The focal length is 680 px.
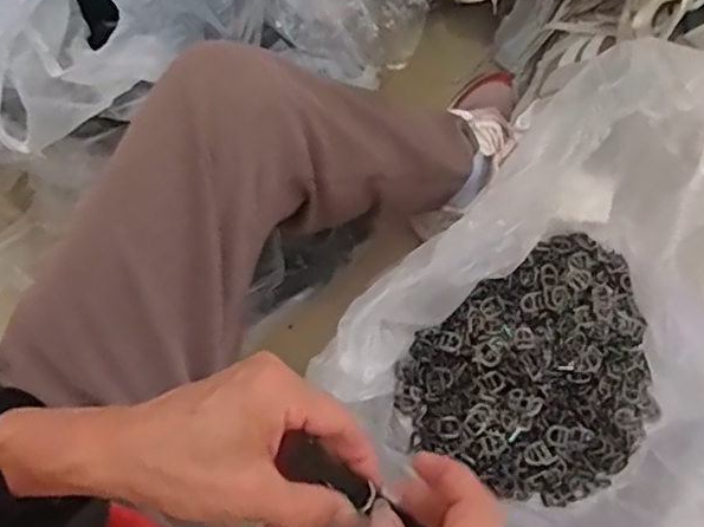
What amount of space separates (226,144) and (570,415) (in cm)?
35.4

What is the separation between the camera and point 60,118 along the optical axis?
644mm

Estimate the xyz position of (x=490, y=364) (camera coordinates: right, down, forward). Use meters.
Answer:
(0.118, 0.085, 0.569)

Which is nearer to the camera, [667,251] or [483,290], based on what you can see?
[667,251]

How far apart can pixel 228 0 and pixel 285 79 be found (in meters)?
0.196

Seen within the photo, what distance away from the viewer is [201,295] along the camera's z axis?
1.501 feet

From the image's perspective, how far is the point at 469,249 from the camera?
1.580 ft

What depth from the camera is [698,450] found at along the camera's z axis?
49.6 centimetres

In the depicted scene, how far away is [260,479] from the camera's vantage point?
11.40 inches

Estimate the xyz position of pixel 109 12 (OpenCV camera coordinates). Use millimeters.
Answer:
(-190, -198, 549)

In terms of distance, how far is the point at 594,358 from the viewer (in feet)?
1.887

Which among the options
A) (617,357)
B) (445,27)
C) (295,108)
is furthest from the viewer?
(445,27)

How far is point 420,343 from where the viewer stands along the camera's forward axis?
1.894ft

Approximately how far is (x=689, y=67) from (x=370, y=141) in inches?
10.04

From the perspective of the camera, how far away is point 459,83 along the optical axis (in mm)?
912

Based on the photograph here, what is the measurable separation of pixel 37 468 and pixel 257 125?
271mm

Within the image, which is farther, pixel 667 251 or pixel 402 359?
pixel 402 359

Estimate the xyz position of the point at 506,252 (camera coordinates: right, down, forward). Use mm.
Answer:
(114, -8, 493)

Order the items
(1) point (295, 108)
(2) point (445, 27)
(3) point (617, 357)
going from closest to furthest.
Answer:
(1) point (295, 108)
(3) point (617, 357)
(2) point (445, 27)

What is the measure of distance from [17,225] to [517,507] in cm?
57.8

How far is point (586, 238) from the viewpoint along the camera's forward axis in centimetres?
60.3

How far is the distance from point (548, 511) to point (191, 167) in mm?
387
